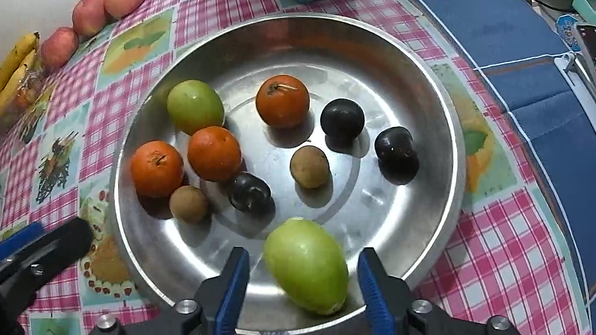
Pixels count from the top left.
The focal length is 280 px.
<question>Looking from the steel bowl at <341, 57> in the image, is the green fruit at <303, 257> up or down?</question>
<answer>down</answer>
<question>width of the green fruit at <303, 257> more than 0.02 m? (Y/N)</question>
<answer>Y</answer>
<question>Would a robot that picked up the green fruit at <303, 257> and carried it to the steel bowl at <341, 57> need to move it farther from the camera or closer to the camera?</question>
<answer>farther</answer>
